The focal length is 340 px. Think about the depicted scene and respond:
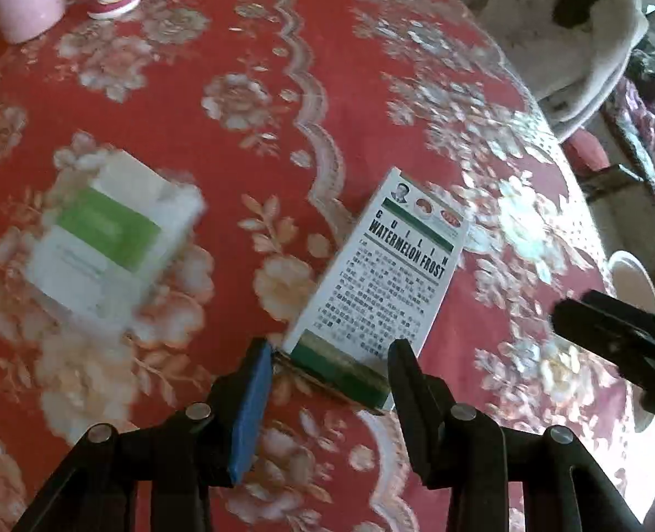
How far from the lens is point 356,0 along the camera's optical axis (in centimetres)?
26.8

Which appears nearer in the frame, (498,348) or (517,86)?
(498,348)

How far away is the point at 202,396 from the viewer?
0.13m

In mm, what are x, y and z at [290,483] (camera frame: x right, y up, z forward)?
(-16, -95, 126)

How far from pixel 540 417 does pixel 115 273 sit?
246mm

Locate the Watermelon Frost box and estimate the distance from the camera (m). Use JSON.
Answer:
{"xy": [384, 283], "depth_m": 0.144}

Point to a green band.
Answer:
(113, 238)

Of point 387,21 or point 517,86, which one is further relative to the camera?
point 517,86

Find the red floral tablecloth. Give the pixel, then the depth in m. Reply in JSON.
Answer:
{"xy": [251, 46], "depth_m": 0.204}

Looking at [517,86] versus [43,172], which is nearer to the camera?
[43,172]

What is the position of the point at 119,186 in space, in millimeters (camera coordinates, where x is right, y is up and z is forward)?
(-92, 35, 128)

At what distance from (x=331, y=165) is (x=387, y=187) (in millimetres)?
41

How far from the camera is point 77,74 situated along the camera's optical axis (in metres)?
0.16

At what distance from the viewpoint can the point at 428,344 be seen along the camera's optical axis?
165 millimetres

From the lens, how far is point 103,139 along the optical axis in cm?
15.2

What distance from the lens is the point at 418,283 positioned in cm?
14.8

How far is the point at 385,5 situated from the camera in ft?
0.92

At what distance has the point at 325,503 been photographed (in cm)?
12.7

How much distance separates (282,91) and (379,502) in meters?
0.24

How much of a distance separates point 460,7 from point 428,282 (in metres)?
0.44
